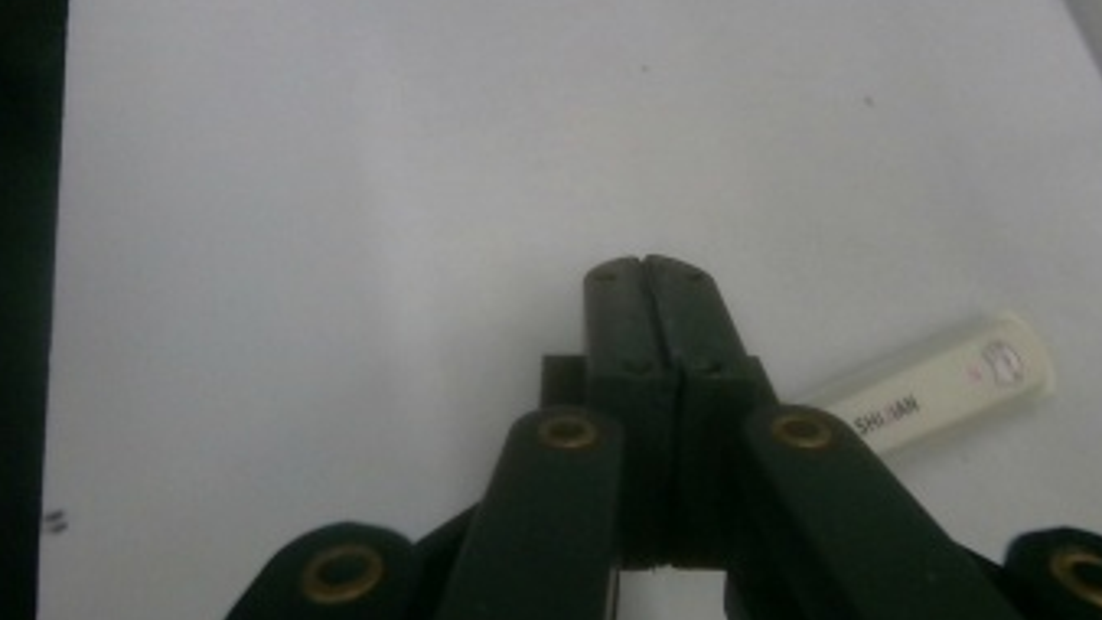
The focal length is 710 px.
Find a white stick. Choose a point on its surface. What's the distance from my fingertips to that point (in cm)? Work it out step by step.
Where the fingertips would meet: pixel (631, 309), depth ~ 11.2 cm
White stick: pixel (953, 380), depth ~ 11.7 cm
Ahead = object depth - fingertip depth = 11.7 - 11.2 = 0.5 cm
Right of the fingertips ~ 5.4 cm
Down from the fingertips ~ 1.2 cm
Total distance = sqrt(ahead**2 + right**2 + down**2) = sqrt(0.5**2 + 5.4**2 + 1.2**2) = 5.6 cm
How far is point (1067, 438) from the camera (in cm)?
11.8
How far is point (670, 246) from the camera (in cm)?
12.1
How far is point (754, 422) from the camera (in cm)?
6.8
